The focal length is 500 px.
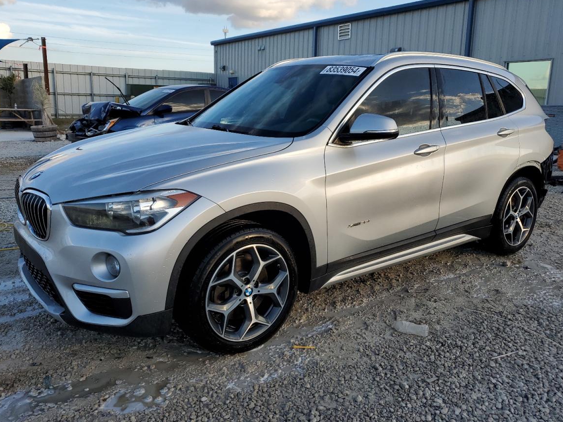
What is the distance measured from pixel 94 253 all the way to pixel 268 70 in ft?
8.15

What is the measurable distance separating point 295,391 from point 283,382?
104 millimetres

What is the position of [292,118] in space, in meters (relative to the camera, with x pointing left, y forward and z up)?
(-0.07, 3.46, 0.65)

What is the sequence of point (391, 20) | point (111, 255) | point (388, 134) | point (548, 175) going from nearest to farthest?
point (111, 255) → point (388, 134) → point (548, 175) → point (391, 20)

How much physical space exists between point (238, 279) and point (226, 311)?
0.64ft

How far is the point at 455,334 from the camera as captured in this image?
3.31m

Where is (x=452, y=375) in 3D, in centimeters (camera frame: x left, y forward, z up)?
(-97, 283, -94)

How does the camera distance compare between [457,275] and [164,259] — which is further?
[457,275]

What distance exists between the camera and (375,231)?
3.46 meters

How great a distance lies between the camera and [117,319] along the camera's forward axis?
2638mm

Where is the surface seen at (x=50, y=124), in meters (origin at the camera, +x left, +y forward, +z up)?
(8.87, 19.09, 3.33)

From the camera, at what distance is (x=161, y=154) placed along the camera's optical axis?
9.85 ft

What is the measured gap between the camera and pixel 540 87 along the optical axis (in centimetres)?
1417

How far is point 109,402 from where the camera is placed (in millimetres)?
2565

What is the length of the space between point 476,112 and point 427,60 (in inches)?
26.5

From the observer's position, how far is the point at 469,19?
50.7 feet

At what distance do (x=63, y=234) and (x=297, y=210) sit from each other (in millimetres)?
1314

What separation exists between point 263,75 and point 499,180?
225cm

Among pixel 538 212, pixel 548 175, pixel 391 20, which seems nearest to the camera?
pixel 548 175

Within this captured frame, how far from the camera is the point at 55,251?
2678mm

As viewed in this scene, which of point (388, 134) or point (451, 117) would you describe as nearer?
point (388, 134)

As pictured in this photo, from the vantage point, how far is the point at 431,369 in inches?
114

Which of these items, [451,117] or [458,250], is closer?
[451,117]
